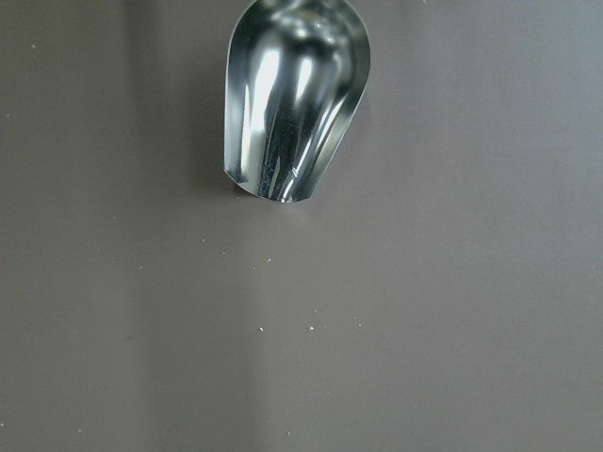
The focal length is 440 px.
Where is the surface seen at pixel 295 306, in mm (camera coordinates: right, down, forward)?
(-6, 64, 341)

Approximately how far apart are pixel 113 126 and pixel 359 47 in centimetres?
19.5

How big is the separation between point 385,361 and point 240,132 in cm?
20.7

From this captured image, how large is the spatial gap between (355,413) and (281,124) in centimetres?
23.2

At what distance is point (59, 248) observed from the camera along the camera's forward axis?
0.34 m

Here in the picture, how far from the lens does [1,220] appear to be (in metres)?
0.34

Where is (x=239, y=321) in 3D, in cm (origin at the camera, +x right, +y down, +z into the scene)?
(-5.0, 7.7, 34.3)

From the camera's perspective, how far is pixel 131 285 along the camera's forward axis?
0.34 meters

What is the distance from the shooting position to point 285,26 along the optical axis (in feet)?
0.98

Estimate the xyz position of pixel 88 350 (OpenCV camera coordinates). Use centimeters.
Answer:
(-17.2, 10.1, 34.9)

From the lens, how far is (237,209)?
33.8 centimetres

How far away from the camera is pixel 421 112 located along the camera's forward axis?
32.8cm

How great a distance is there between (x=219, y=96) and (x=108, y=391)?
251 mm

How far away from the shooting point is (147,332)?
0.35m

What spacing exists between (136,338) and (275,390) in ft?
0.39

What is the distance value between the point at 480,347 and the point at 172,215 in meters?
0.26

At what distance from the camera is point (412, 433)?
345 mm

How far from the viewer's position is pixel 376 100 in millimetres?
329
